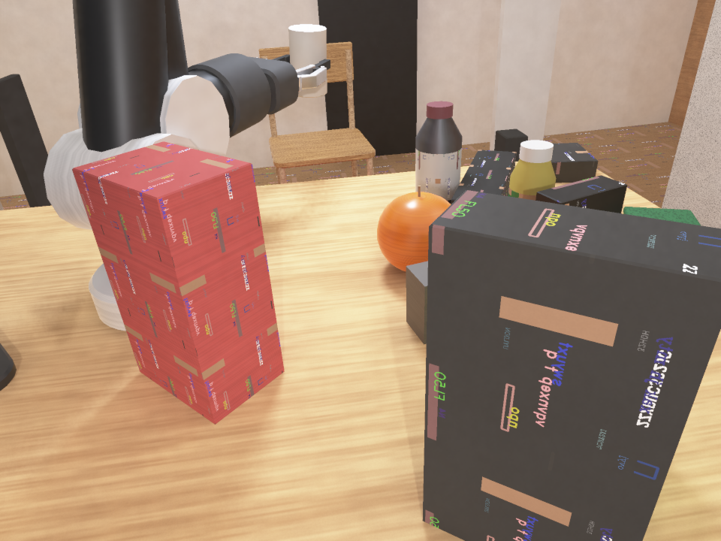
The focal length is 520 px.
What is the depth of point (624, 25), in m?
3.592
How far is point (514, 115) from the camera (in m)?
2.178
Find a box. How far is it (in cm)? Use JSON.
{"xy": [187, 270], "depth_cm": 29.6}
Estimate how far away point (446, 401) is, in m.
0.232
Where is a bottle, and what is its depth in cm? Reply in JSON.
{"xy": [438, 152], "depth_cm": 59.3}
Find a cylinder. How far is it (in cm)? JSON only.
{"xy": [308, 52], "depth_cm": 65.4}
